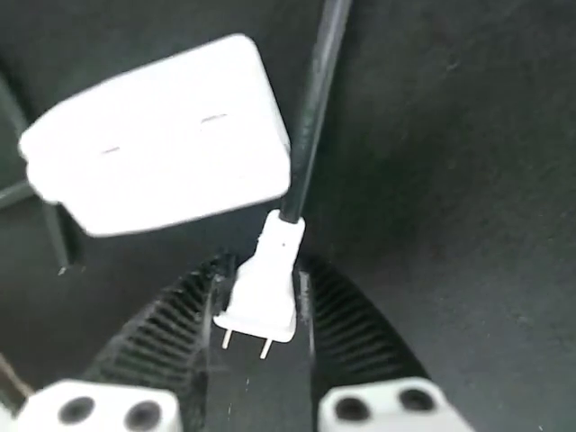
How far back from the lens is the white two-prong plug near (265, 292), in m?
Approximately 0.114 m.
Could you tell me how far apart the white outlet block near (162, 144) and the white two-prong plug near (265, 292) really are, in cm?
The distance is about 4.9 cm.
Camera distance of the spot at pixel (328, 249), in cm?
Approximately 12.1 cm.
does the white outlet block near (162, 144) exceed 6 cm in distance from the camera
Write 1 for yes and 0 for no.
1
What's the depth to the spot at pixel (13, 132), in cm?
Approximately 9.8 cm.
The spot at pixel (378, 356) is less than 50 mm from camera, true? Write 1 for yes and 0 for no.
0
